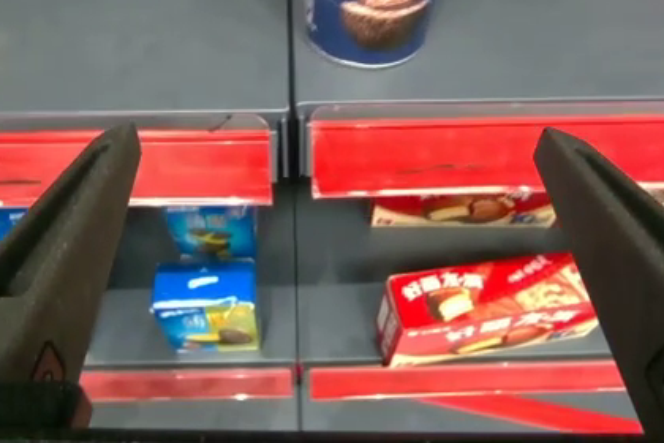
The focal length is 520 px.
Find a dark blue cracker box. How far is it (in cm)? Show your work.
Position in the image: (203, 291)
Edges: (152, 309), (255, 305)
Span in pixels = sqrt((255 - 152)^2 + (309 - 305)^2) = 103 px
Physical span: about 9.6 cm
Distance from the camera = focal length * physical span / span in pixels = 520 * 9.6 / 103 = 48.5 cm
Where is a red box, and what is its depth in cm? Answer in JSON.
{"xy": [462, 310], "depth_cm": 50.9}
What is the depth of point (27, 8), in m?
0.306
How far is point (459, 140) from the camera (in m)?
0.264
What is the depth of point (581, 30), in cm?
29.8
